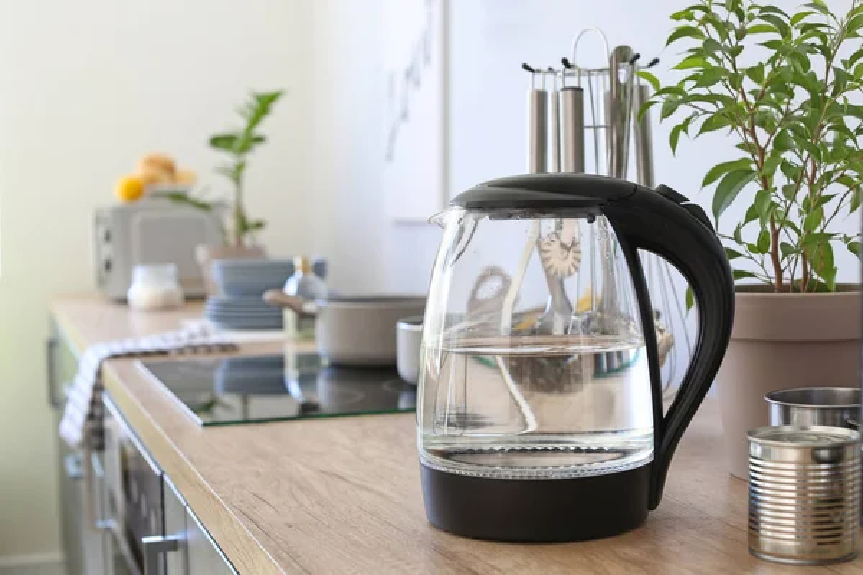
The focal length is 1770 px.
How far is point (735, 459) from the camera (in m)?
1.438
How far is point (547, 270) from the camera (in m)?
1.327
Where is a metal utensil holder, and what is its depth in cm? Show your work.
Pixel: (606, 148)
Endpoints: (571, 45), (683, 373)
Size in pixels = √((683 − 571)² + (373 − 45)²) = 347 px
True size ≈ 33.4 cm
Depth = focal length × true size / size in pixels = 1770 × 33.4 / 347 = 170.4 cm
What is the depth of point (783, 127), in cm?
138.3
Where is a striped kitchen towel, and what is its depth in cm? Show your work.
Pixel: (91, 384)
Endpoints: (59, 427), (204, 327)
Size in pixels = √((204 − 59)² + (427 − 327)²) = 176 px
True size ≈ 24.1 cm
Depth = focal length × true size / size in pixels = 1770 × 24.1 / 176 = 242.4 cm
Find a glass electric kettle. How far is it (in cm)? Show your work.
Pixel: (558, 355)
Endpoints: (509, 539), (607, 180)
Size in pixels = √((607 − 509)² + (539 − 180)²) = 372 px
True size ≈ 27.1 cm
Depth = focal length × true size / size in pixels = 1770 × 27.1 / 372 = 128.9 cm
